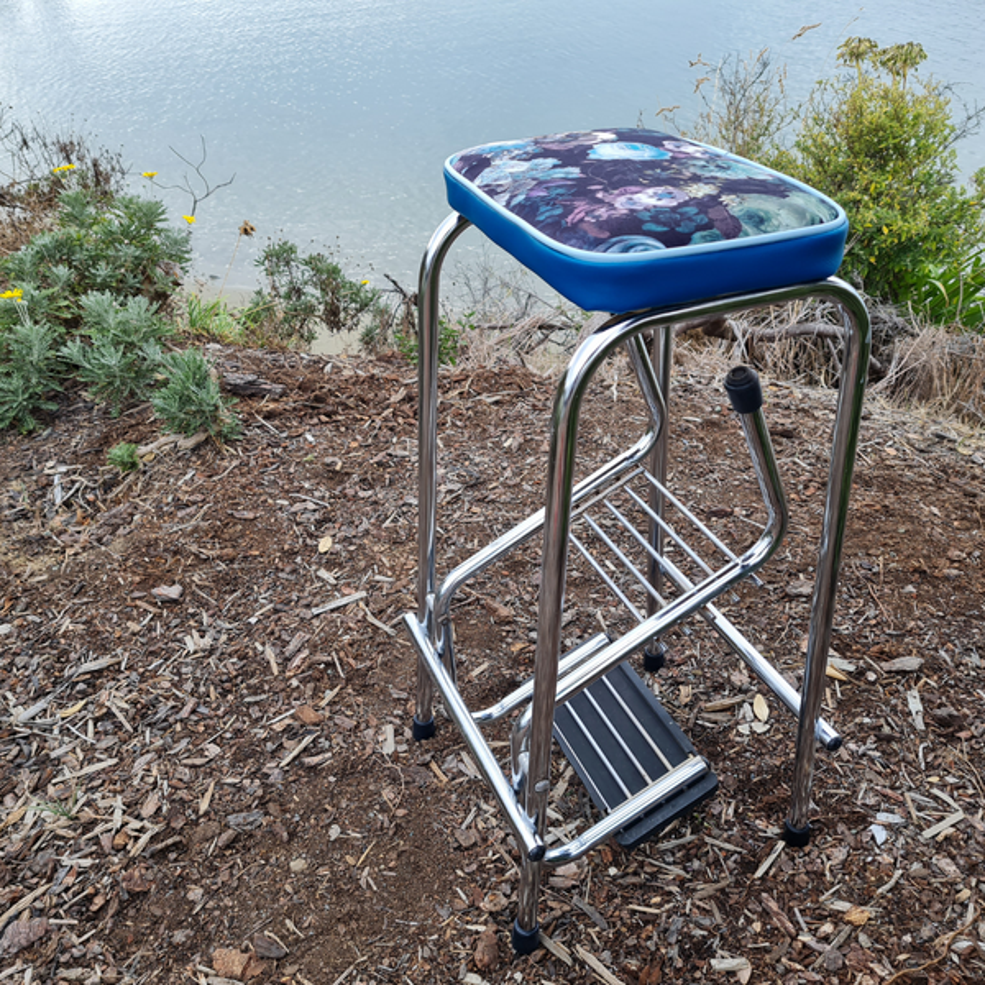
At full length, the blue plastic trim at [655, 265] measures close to 32.7 cm.
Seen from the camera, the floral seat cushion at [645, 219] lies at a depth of 104.4 cm.
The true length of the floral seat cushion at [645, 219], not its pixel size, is 34.8 cm.
